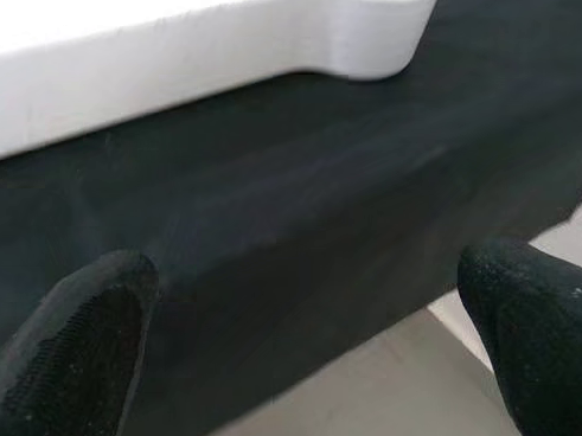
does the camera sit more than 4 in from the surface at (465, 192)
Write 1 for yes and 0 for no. 1
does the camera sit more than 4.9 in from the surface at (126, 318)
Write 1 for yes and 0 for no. 0
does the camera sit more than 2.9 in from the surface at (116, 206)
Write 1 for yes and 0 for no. 1
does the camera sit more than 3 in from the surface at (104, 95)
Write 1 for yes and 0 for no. 1
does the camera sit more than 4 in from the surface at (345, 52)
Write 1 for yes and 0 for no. 1
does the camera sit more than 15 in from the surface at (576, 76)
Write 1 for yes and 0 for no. 0
